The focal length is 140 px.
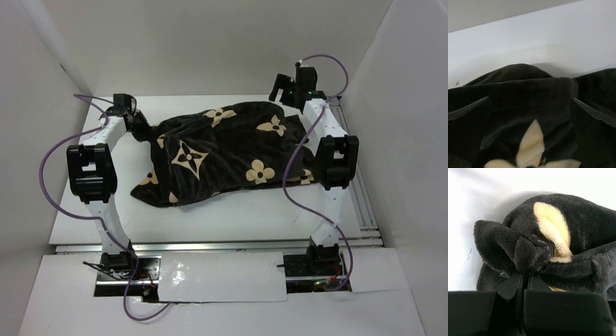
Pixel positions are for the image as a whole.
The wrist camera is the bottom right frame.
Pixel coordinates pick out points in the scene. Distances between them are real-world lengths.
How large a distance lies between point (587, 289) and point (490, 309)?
0.123 m

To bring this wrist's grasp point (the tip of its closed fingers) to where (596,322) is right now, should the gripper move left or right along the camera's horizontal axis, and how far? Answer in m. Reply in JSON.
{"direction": "right", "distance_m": 0.018}

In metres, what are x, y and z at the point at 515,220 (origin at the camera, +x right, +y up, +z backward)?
(-0.018, 0.033, -0.143)

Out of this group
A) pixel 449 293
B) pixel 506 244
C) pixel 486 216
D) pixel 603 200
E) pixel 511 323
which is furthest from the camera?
pixel 603 200

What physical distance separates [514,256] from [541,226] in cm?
4.0

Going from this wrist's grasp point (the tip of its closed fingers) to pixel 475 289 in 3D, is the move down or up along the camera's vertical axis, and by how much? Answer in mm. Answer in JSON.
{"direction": "down", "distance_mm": 38}

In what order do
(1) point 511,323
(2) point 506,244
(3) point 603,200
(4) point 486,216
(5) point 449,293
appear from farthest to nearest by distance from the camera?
1. (3) point 603,200
2. (4) point 486,216
3. (2) point 506,244
4. (1) point 511,323
5. (5) point 449,293

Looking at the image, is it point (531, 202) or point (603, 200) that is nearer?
point (531, 202)

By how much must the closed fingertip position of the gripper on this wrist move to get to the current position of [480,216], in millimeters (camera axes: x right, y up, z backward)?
(-59, 62, -20)

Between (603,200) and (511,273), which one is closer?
(511,273)

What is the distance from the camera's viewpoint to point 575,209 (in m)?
0.165

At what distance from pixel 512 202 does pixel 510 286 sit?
0.128 m

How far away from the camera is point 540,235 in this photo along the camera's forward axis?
13.1 cm

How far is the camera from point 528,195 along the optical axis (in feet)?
0.614

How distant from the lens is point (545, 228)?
0.134 meters

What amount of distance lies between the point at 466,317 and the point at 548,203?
14.6 cm

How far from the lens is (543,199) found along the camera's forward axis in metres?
0.157

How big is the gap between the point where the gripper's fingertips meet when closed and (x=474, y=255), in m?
0.083

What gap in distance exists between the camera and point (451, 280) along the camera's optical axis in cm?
18.4

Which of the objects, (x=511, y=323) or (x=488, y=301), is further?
(x=511, y=323)

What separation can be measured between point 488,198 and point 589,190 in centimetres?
17.2

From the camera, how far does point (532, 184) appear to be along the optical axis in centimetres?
18.4

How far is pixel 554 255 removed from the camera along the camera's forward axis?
0.459 feet

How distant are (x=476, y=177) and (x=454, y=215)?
0.048 m

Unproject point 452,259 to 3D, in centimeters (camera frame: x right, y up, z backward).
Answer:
(-10.1, -1.0, -17.4)

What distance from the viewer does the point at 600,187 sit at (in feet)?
0.801

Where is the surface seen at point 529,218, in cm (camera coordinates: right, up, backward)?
(-0.3, 3.3, -13.7)
